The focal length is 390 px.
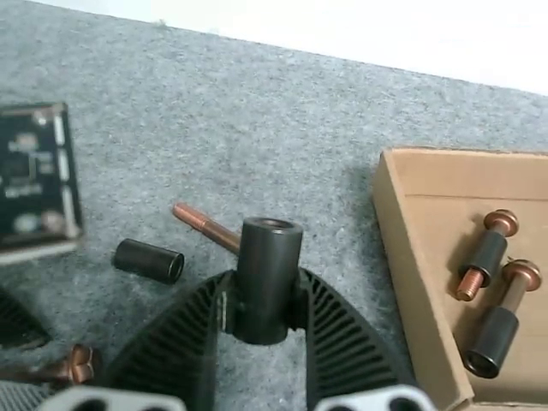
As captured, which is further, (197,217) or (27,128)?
(197,217)

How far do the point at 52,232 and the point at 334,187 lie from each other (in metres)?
0.21

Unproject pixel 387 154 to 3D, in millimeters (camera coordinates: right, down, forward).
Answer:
(65, -32, 243)

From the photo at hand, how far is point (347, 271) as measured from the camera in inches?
9.00

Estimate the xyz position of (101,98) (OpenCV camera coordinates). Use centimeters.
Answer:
(-15.6, -9.1, 33.0)

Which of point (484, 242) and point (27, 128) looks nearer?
point (27, 128)

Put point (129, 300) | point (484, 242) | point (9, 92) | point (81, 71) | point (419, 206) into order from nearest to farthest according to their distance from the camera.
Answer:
1. point (129, 300)
2. point (484, 242)
3. point (419, 206)
4. point (9, 92)
5. point (81, 71)

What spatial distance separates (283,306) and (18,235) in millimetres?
74

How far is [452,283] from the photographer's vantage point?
227 millimetres

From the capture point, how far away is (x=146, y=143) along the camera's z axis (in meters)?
0.29

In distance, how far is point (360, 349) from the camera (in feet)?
0.29

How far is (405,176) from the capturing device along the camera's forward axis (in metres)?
0.26

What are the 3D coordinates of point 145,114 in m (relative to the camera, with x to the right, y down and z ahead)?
(-0.115, -0.076, 0.320)

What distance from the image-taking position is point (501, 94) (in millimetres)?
391

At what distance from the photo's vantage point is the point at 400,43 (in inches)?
15.64

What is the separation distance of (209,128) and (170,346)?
9.77 inches

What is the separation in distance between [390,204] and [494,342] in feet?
0.29

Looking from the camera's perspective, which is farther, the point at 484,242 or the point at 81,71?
the point at 81,71

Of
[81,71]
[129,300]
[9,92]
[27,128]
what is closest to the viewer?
[27,128]

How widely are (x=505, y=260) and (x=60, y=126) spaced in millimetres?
249

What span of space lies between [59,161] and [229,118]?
247 millimetres

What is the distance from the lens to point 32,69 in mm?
353

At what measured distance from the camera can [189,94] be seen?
0.35m
